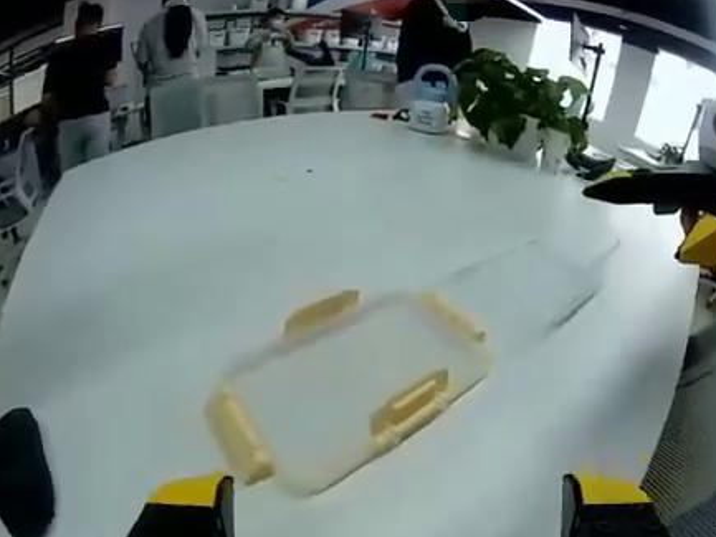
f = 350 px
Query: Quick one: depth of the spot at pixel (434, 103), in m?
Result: 0.909m
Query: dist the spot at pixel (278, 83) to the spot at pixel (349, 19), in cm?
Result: 166.0cm
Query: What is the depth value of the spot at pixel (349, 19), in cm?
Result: 361.8cm
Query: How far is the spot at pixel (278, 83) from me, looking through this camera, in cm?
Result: 294.4cm
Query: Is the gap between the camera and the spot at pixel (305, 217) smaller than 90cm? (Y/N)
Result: Y
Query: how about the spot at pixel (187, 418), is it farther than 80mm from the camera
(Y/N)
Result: Y
